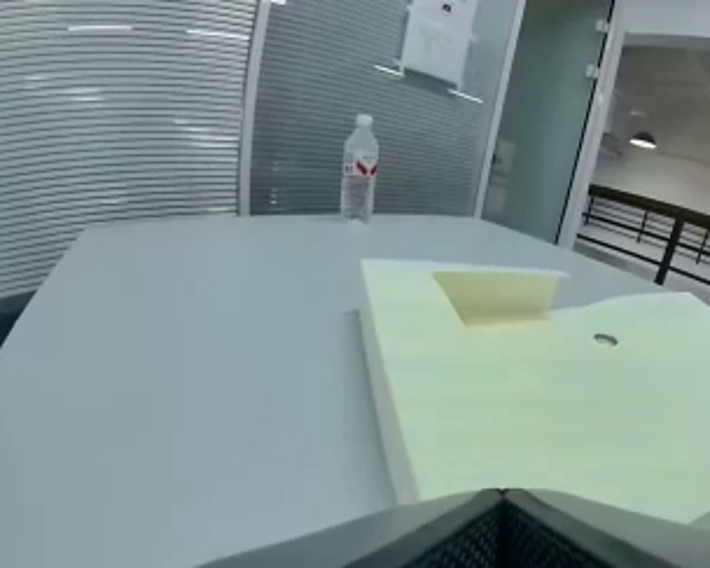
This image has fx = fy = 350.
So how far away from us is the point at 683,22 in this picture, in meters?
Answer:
1.30 meters.
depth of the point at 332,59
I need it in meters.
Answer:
1.19 meters.
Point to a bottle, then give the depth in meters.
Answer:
363,162, 0.73 meters
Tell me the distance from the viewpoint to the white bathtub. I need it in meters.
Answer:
Not found.
